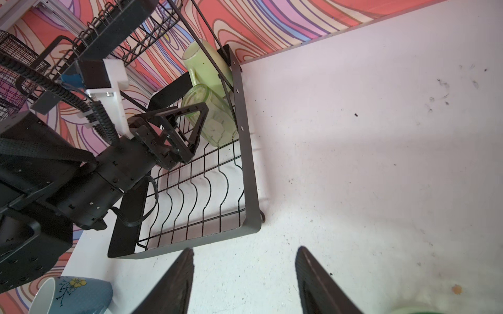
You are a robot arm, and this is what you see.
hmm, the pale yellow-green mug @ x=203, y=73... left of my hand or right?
Left.
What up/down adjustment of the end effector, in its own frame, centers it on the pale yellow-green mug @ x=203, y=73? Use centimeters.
Up 6.7 cm.
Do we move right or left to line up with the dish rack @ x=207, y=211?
Left.
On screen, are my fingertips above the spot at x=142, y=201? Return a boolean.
False.
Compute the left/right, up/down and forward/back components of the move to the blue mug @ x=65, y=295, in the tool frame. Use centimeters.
Left 30.5 cm, down 25.4 cm and forward 11.4 cm.
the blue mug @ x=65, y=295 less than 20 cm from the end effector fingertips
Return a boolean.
False
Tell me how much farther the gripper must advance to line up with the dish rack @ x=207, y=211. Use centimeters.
17.8 cm.
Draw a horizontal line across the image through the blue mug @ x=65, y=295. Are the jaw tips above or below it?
Above.
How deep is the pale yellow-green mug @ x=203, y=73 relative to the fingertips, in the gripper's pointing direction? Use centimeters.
34.2 cm.
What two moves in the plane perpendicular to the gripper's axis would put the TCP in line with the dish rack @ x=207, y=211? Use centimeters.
Left 5.8 cm and down 13.4 cm.
